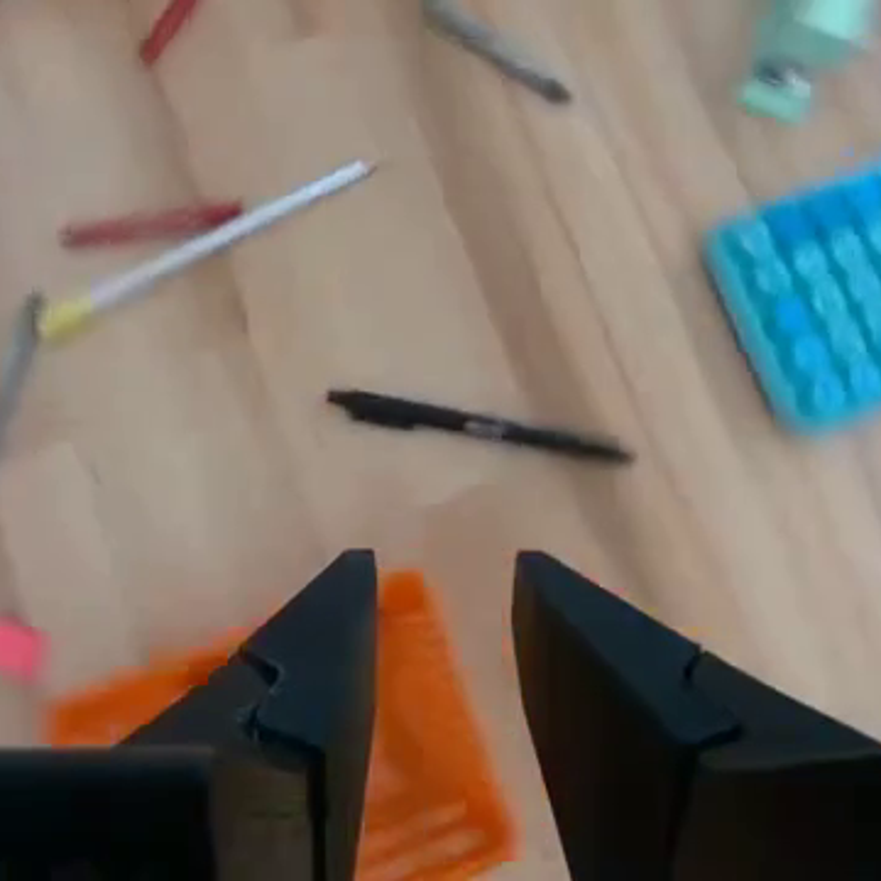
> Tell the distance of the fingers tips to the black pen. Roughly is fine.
Around 26 centimeters to the black pen.
